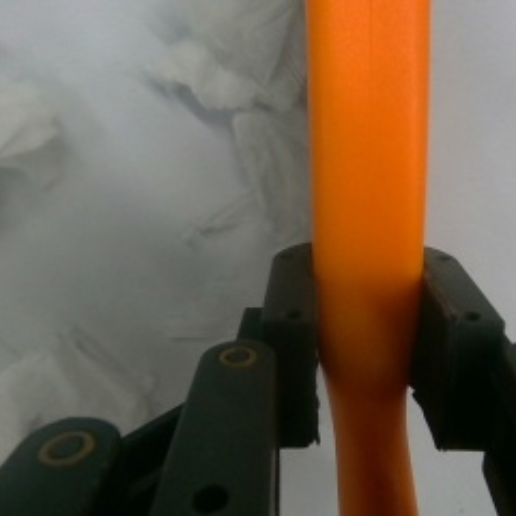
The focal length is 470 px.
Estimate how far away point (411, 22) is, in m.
0.077
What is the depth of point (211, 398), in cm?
6.2
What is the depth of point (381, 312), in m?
0.089
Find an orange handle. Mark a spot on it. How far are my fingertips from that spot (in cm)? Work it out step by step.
Where the fingertips would meet: at (356, 284), depth ≈ 11.2 cm
Orange handle: at (366, 33), depth ≈ 7.7 cm
Ahead = object depth - fingertip depth = 7.7 - 11.2 = -3.5 cm
Right of the fingertips ≈ -0.1 cm
Down from the fingertips ≈ -4.4 cm
Straight-line distance = sqrt(ahead^2 + right^2 + down^2) = sqrt((-3.5)^2 + (-0.1)^2 + (-4.4)^2) = 5.6 cm
